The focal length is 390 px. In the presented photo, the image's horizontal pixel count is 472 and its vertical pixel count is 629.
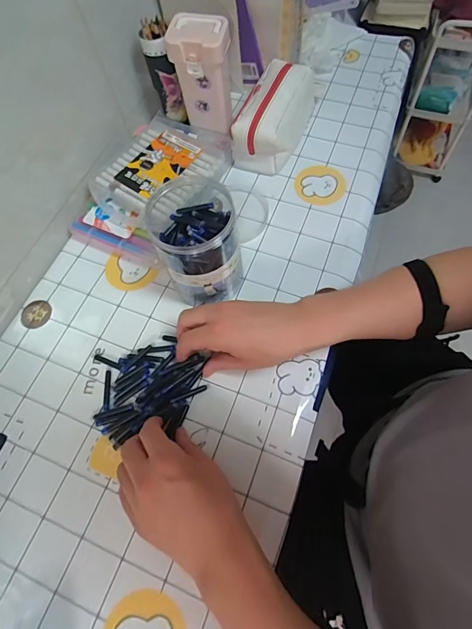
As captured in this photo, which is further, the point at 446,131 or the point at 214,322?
the point at 446,131

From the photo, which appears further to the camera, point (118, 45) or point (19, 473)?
point (118, 45)

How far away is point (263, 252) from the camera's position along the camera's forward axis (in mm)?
558

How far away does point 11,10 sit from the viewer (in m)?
0.384

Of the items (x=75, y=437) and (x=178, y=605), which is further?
(x=75, y=437)

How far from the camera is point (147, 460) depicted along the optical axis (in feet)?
1.260

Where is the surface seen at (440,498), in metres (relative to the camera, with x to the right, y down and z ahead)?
(0.176, 0.155, 0.350)

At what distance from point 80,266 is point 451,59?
1.581m

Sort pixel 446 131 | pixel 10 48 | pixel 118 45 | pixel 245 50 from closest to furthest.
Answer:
pixel 10 48
pixel 118 45
pixel 245 50
pixel 446 131

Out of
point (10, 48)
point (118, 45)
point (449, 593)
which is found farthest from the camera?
point (118, 45)

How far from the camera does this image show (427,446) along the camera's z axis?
386 mm

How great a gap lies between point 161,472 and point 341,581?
351 millimetres

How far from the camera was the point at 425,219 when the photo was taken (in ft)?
5.912

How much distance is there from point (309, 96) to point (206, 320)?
1.592 ft

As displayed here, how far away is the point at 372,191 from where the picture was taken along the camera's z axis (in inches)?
23.52

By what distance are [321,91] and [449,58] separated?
1.091 m

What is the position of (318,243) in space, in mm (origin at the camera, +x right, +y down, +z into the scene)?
(122, -107, 560)

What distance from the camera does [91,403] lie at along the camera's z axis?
49.0 cm

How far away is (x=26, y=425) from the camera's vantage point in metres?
0.489

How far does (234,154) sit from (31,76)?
0.294m

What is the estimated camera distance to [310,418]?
0.472 m

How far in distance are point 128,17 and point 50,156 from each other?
0.813 ft

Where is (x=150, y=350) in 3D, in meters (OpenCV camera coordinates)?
(-0.108, 0.042, 0.504)
